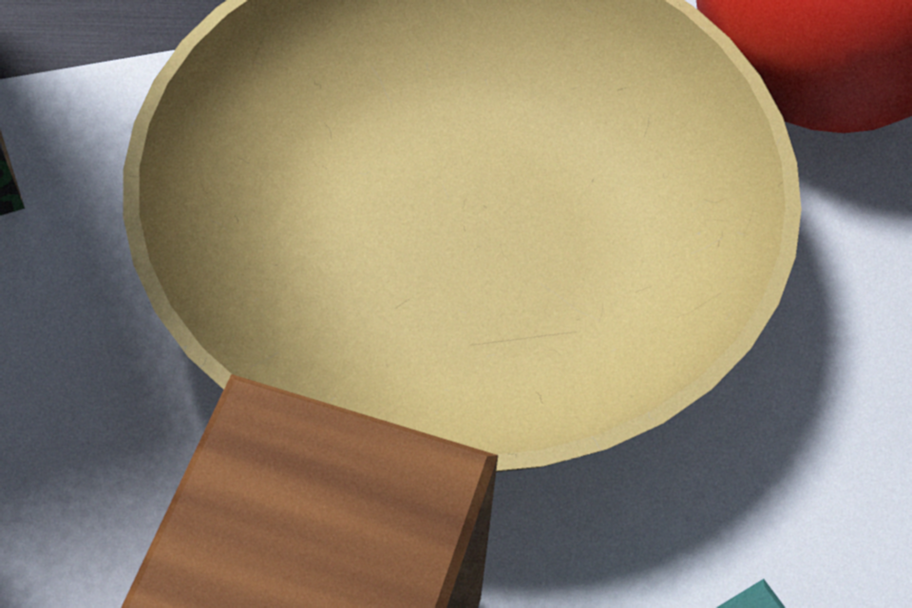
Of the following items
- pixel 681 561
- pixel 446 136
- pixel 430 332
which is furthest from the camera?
pixel 446 136

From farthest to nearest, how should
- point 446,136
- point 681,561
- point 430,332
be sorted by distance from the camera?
point 446,136 > point 430,332 > point 681,561

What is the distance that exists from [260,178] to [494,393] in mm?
69

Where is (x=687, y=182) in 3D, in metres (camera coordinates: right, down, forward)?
(0.048, -0.025, 0.290)

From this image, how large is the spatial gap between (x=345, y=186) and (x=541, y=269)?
0.046 metres

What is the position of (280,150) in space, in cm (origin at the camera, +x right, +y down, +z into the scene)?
(-3.7, -3.3, 29.6)

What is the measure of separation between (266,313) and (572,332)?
61mm

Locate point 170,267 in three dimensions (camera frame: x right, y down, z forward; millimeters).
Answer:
(-54, -7, 262)

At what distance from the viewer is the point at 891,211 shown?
0.991 feet

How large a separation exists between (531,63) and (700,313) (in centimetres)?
7.4

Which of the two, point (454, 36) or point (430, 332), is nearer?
point (430, 332)

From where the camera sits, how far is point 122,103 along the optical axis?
12.29 inches

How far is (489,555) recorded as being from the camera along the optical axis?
257mm

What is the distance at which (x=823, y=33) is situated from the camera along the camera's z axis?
0.272 meters

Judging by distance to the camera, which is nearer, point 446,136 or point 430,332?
point 430,332

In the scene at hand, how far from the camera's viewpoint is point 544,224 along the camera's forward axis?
0.293 meters

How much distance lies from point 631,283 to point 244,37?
9.6cm

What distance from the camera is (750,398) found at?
0.276 meters

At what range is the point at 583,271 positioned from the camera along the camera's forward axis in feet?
0.940

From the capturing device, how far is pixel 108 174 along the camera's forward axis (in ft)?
0.989

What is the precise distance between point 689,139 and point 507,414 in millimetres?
74

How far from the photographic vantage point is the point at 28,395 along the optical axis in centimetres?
27.2
